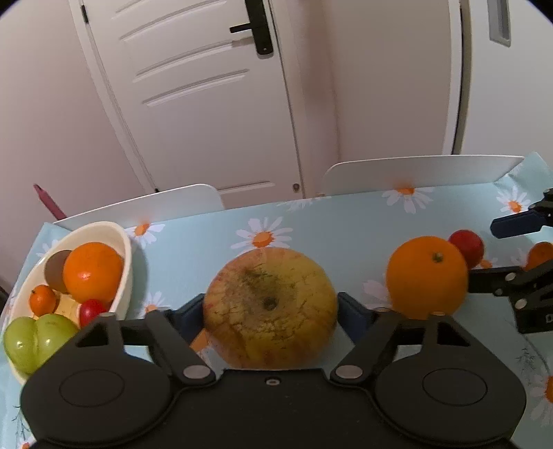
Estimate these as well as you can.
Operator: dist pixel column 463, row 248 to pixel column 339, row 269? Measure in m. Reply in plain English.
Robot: Approximately 0.101 m.
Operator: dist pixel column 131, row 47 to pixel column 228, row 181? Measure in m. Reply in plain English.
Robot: Approximately 0.818 m.
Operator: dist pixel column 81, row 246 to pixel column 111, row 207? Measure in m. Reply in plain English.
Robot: Approximately 0.085 m.
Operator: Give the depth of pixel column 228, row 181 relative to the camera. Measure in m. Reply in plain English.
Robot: I'd estimate 1.252 m.
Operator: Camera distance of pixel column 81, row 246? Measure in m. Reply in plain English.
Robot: Around 0.186 m.
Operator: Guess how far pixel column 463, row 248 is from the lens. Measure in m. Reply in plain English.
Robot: About 0.156 m from the camera.
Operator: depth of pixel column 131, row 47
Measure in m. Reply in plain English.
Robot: Roughly 0.726 m from the viewpoint.
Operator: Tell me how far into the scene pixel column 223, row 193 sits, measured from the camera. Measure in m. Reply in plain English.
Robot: Around 1.308 m.
